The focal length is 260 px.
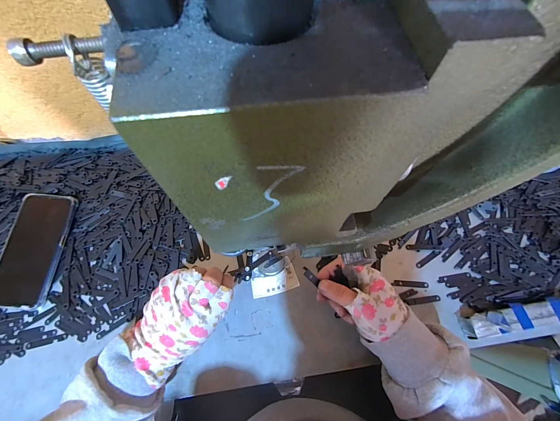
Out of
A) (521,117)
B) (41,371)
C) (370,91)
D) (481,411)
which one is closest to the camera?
(370,91)

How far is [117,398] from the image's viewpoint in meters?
0.250

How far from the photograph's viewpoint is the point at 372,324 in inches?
10.84

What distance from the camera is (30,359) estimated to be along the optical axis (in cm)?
34.2

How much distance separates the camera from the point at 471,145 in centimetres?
13.5

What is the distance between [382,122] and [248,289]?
0.348 meters

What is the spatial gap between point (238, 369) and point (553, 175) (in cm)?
61.5

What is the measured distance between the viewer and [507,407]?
0.275m

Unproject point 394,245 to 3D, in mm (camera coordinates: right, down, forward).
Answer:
(182, 55, 414)

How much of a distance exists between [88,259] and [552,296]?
67.3 cm

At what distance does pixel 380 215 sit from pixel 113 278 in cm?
38.1

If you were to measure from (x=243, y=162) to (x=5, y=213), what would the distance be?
528 mm

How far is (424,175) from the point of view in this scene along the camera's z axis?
0.513 feet

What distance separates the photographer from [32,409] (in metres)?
0.321

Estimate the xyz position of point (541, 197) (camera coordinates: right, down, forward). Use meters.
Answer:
(0.446, -0.022, 0.444)

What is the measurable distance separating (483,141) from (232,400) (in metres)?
0.609

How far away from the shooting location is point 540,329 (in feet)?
1.148

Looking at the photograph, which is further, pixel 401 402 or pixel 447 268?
pixel 447 268

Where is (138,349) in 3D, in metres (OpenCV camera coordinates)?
(-0.147, 0.143, 0.270)

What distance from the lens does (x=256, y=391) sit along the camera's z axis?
555mm

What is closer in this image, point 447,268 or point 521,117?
point 521,117

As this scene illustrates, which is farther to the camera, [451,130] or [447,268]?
[447,268]

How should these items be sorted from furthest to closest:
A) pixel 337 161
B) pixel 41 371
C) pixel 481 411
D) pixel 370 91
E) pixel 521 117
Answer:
pixel 41 371 → pixel 481 411 → pixel 521 117 → pixel 337 161 → pixel 370 91
